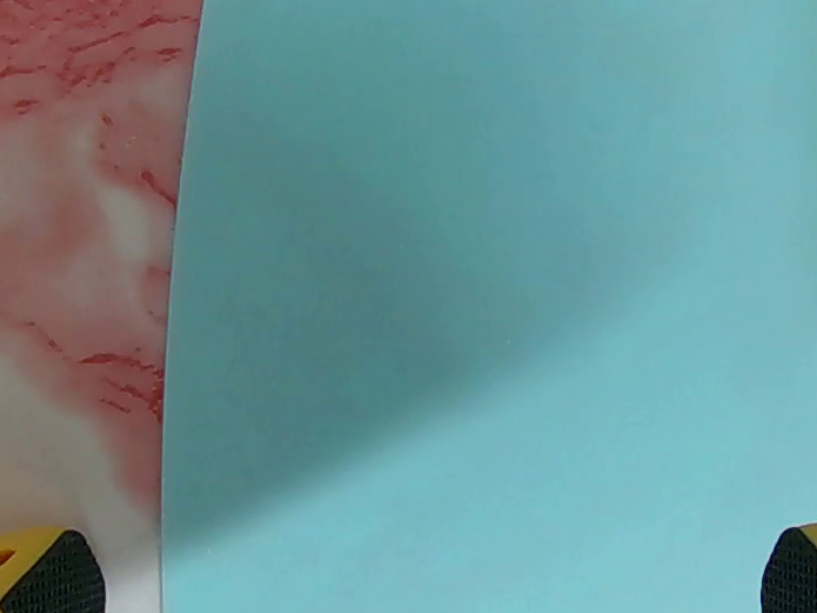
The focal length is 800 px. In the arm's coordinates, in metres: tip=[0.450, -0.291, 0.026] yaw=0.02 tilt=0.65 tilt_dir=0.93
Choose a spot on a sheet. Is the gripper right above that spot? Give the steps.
Sheet: at (517, 175)
Going straight down, the gripper lands at: (321, 504)
Offset right in the picture ≈ 0.033 m
Offset up in the picture ≈ 0.049 m
Picture right, in the arm's axes = (cos(yaw), sin(yaw)) = (cos(0.02), sin(0.02)) = (1.000, 0.020)
Picture up, in the arm's axes = (-sin(yaw), cos(yaw)) = (-0.020, 1.000)
Move = offset right × picture right + offset up × picture up = 0.033 × (1.000, 0.020) + 0.049 × (-0.020, 1.000) = (0.032, 0.050) m
New position = tip + move = (0.450, -0.291) + (0.032, 0.050) = (0.482, -0.241) m
Distance to move = √(0.032² + 0.050²) = 0.059 m
Lined up (within 0.02 m)? 0.059 ≥ 0.02, so no
